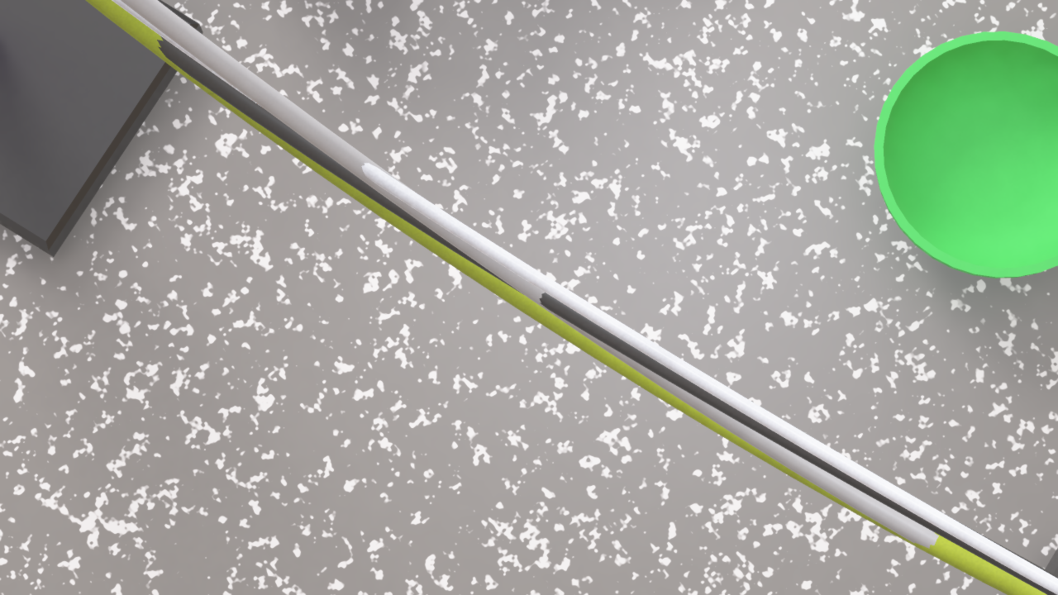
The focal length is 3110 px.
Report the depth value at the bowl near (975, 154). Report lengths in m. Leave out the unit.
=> 1.040
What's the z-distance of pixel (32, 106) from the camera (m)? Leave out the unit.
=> 1.034
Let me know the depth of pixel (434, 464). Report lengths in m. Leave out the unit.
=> 1.026
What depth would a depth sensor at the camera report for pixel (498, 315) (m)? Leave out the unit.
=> 1.035
